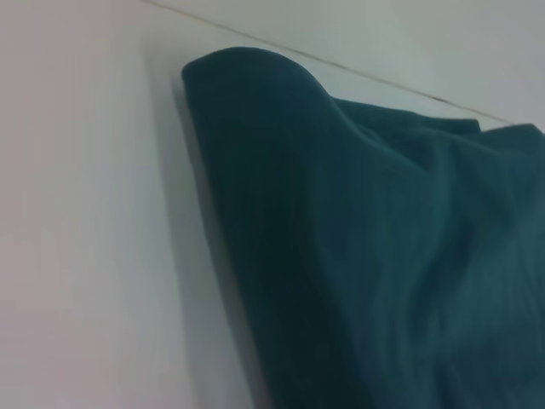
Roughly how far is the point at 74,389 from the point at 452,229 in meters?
0.19

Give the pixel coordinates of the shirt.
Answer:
(383, 256)

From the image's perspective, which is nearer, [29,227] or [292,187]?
[29,227]

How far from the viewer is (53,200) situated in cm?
19.2

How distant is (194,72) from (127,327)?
0.412 ft

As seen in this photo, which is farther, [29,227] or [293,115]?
[293,115]

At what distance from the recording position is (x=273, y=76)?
23.7 cm

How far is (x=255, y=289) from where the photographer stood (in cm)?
21.8

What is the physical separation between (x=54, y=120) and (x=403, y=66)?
10.85 inches

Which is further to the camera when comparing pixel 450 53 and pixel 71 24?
pixel 450 53

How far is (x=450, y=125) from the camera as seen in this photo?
14.39 inches

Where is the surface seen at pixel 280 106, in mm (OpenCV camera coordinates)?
(6, -45, 232)

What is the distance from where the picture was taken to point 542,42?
626mm

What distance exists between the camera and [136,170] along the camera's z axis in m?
0.22

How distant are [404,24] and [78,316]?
361 millimetres

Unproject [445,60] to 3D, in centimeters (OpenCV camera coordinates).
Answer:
(15.2, -12.6, 44.4)

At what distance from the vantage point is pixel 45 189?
0.19 meters

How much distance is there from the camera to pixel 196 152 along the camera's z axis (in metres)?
0.24
